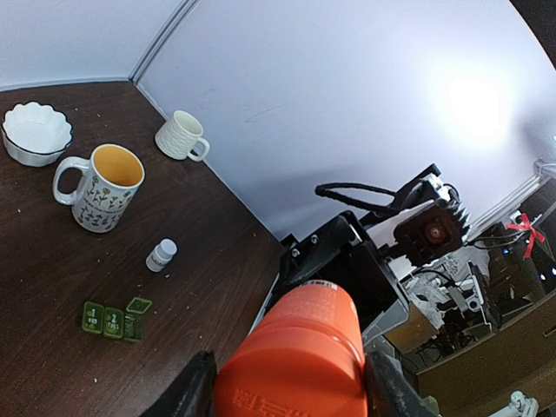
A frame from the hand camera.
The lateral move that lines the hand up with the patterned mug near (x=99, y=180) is 254 mm left.
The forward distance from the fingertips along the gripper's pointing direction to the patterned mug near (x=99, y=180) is 261 mm.
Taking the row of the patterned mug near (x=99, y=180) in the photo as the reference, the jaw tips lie below it.
